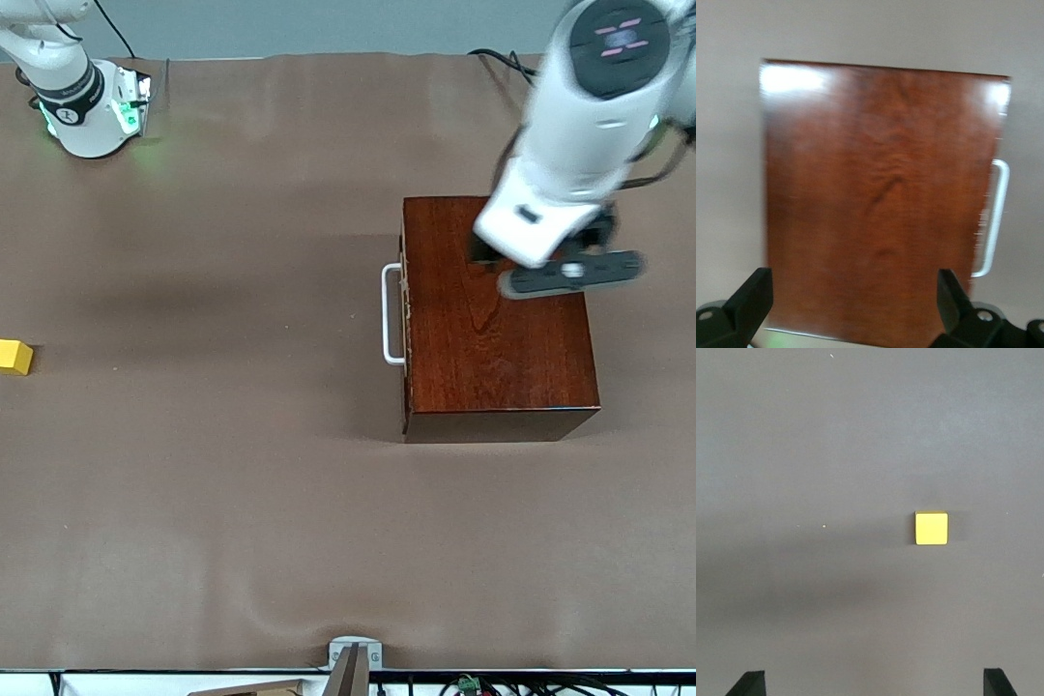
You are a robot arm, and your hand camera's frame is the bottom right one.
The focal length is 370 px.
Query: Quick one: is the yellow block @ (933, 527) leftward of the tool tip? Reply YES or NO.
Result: NO
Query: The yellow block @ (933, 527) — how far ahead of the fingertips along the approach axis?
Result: Around 431 mm forward.
